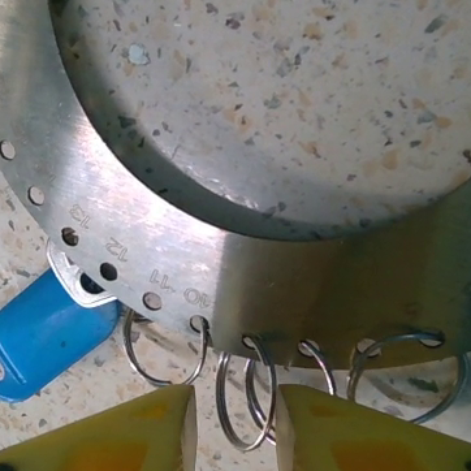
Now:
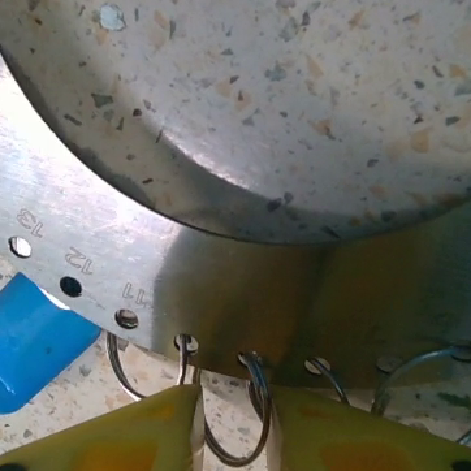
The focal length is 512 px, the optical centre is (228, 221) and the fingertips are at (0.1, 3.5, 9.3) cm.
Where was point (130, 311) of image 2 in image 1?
[155, 294]
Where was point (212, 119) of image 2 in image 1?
[219, 139]
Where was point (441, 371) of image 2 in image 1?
[410, 355]
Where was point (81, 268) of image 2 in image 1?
[117, 256]
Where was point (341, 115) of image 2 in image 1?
[326, 137]
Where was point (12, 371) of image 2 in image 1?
[28, 361]
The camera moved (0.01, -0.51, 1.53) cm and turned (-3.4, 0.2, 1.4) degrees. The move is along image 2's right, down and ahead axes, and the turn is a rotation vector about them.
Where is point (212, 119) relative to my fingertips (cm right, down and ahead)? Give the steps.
Match in image 1: (219, 139)
Lens distortion: small
Corrected for the turn = (219, 139) rotated by (3.4, -0.2, -1.4) degrees = (215, 108)
Shift in y = 108 - 119 = -11 px
Pixels from centre = 108 - 221 = -113 px
Depth = (focal length * move down - pixels from centre * move ahead) / shift = (512 * (-0.51) - (-113) * 1.53) / (-11) = (-261.12 - (-172.89)) / (-11) = -88.23 / (-11) = 8.0 cm
Right of the camera = (x - centre x) * depth / focal length = (212 - 228) * 8.0 / 512 = -0.2 cm
Down from the camera = (y - centre y) * depth / focal length = (119 - 221) * 8.0 / 512 = -1.6 cm
Offset = (right, down, depth) - fingertips = (-0.2, -1.6, 8.0) - (0.1, 3.5, 9.3) = (-0.3, -5.1, -1.3) cm
Between the fingers? no
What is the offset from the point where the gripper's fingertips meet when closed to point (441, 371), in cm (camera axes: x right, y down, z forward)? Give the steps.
Match in image 1: (410, 355)
Lens distortion: small
Corrected for the turn = (410, 355) rotated by (3.4, -0.2, -1.4) degrees = (408, 318)
Shift in y = 318 - 371 = -53 px
Pixels from centre = 318 - 221 = 97 px
Depth = (focal length * move down - pixels from centre * move ahead) / shift = (512 * (-0.51) - 97 * 1.53) / (-53) = (-261.12 - 148.41) / (-53) = -409.53 / (-53) = 7.7 cm
Right of the camera = (x - centre x) * depth / focal length = (441 - 228) * 7.7 / 512 = 3.2 cm
Down from the camera = (y - centre y) * depth / focal length = (371 - 221) * 7.7 / 512 = 2.3 cm
Offset = (right, down, depth) - fingertips = (3.2, 2.3, 7.7) - (0.1, 3.5, 9.3) = (3.1, -1.2, -1.6) cm
Between the fingers? maybe
